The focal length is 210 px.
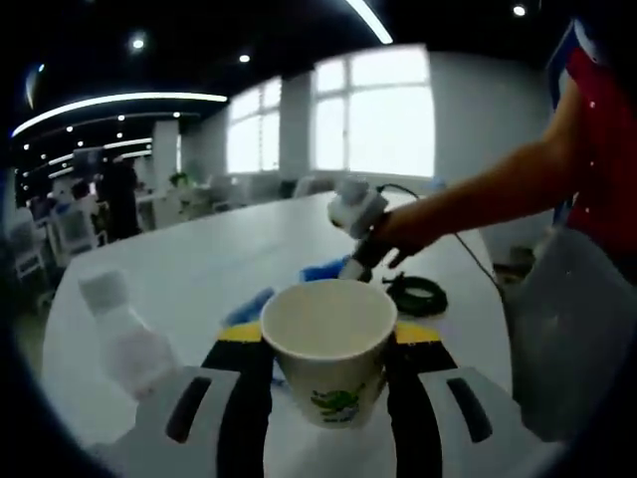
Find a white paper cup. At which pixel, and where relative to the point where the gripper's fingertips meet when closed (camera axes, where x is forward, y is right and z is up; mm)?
(328, 351), offset (-50, 3, 5)

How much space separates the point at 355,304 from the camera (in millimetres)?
103

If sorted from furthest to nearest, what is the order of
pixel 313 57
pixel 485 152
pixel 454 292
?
1. pixel 313 57
2. pixel 485 152
3. pixel 454 292

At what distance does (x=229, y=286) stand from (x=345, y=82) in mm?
3029

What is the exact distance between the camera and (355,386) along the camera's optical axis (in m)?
0.078

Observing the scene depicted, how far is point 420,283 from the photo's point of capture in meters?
0.376

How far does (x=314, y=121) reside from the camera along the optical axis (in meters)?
2.816

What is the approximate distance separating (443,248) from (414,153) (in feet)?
6.720

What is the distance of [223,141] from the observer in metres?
4.096

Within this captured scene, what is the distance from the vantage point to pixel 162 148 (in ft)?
12.568

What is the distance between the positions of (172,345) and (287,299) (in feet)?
0.819

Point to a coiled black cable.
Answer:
(416, 295)

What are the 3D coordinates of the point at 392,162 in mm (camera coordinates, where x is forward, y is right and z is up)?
(2404, 810, 873)

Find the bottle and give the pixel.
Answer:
[121, 337]

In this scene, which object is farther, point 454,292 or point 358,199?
point 454,292

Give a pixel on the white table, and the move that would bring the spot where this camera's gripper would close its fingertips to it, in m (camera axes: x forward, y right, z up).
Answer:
(214, 249), offset (0.424, -0.321, 0.006)

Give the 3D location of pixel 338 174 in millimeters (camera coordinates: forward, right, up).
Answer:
(2819, 168, 812)

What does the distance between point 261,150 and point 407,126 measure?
8.446 ft

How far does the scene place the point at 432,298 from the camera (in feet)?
1.029

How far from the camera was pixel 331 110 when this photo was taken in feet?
8.652

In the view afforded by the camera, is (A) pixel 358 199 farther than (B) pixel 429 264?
No
